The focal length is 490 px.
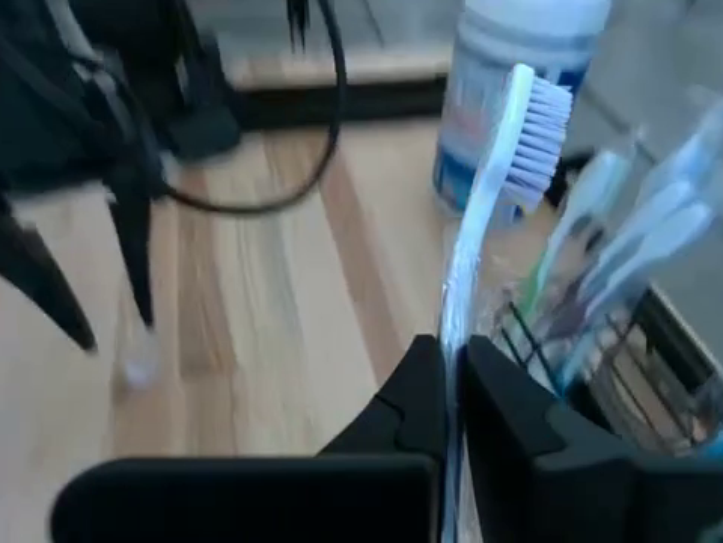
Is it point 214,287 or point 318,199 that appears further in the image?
point 318,199

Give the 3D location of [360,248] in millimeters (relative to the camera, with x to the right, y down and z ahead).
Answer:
(0, -21, 441)

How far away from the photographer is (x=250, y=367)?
14.08 inches

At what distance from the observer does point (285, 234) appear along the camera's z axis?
449 mm

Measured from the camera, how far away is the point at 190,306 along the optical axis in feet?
1.285

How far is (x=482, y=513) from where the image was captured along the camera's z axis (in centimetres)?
7.9

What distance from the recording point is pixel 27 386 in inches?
13.53

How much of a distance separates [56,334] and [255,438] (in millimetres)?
171

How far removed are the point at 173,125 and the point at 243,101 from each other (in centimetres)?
8.2

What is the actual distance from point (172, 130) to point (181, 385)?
275 millimetres

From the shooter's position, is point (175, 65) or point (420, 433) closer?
point (420, 433)

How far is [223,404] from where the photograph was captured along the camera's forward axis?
33.8 cm

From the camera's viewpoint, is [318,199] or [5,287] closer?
[5,287]

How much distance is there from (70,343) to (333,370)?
0.189 meters

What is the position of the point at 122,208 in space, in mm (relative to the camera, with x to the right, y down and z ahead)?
(-116, -31, 250)

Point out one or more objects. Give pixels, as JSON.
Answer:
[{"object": "white toothbrush", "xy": [484, 211]}]

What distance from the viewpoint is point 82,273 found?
410 mm

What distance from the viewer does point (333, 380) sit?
35.3 centimetres
